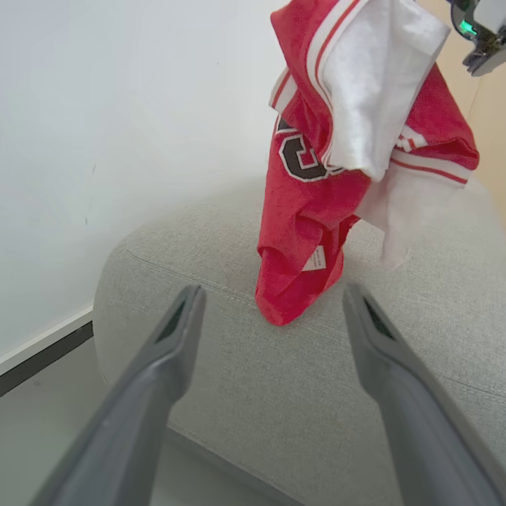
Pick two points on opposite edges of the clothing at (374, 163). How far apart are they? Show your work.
Physical span ≈ 16.2 cm
Endpoints: (269, 157), (472, 170)
Span in pixels = √((472 - 269)² + (170 - 157)²) = 203 px
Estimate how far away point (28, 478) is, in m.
0.47
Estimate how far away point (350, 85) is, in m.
0.23
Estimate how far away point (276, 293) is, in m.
0.32
